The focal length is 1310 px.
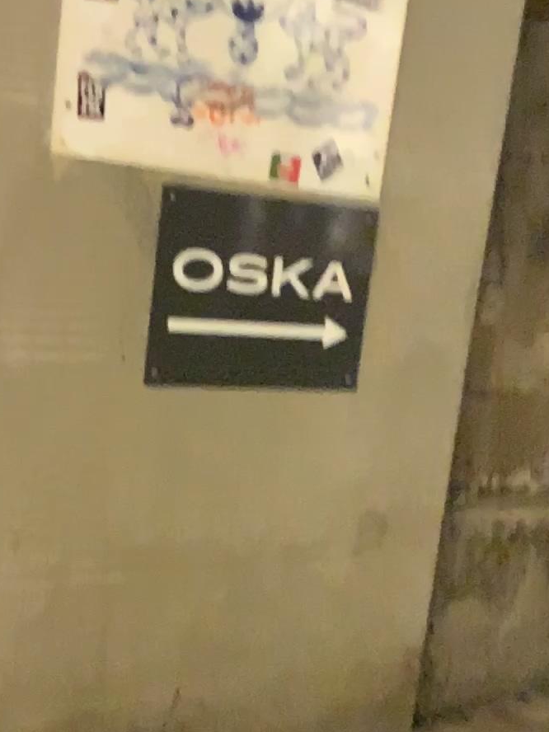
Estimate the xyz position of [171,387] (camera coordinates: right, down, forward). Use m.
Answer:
(-0.21, 0.04, 2.68)

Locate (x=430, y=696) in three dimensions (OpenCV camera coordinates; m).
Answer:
(0.41, 0.85, 3.35)

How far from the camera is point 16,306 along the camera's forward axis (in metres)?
2.45

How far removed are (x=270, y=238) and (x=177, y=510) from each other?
1.97 feet

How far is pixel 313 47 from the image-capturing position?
2.76 metres

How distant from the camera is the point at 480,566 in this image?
11.2ft

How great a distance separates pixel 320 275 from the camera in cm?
286

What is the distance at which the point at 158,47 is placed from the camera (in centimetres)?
255

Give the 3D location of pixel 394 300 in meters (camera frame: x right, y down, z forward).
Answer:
(0.27, -0.14, 2.98)

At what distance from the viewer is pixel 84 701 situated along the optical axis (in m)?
2.67

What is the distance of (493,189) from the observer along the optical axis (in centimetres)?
325

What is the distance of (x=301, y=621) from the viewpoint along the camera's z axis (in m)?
2.98

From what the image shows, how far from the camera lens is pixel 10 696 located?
8.39 ft
